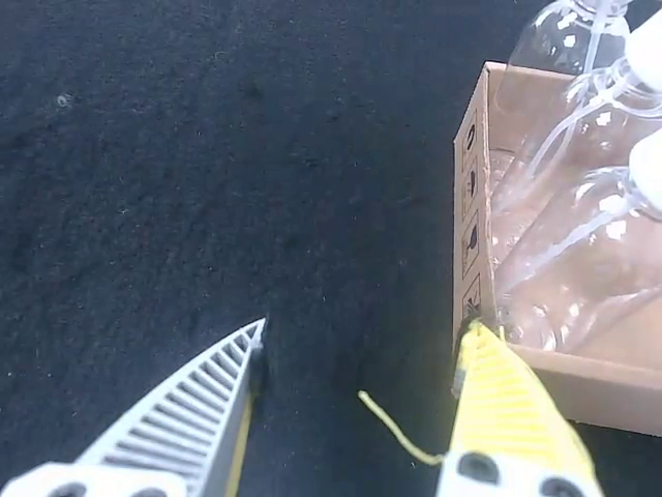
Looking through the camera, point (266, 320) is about 20.9 cm away.
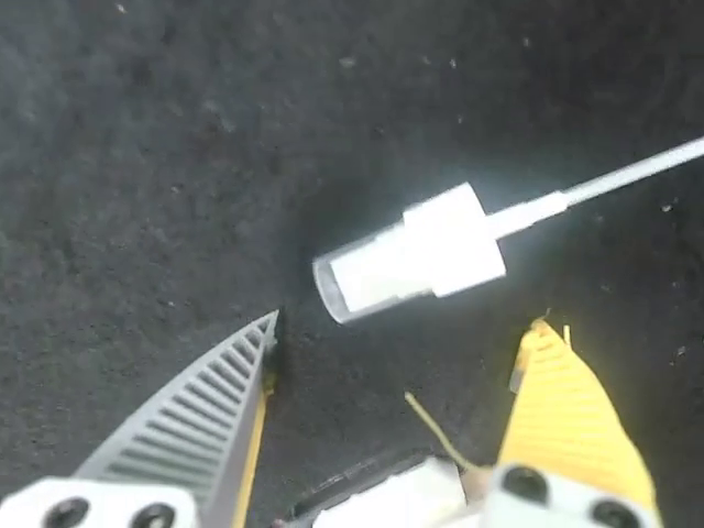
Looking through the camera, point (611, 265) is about 14.5 cm away.
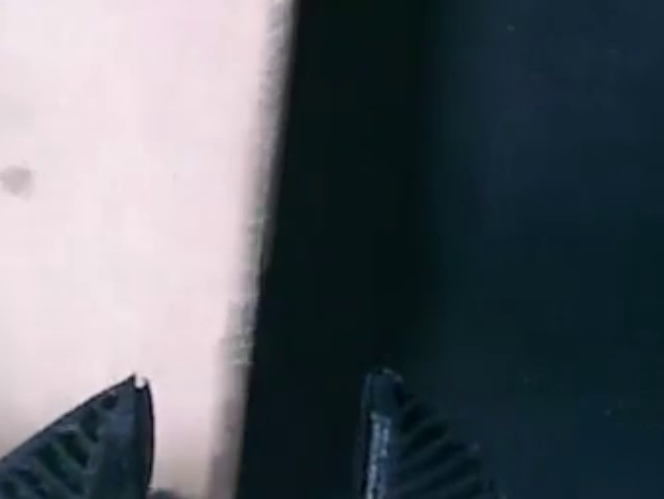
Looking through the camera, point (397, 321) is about 17.1 cm away.
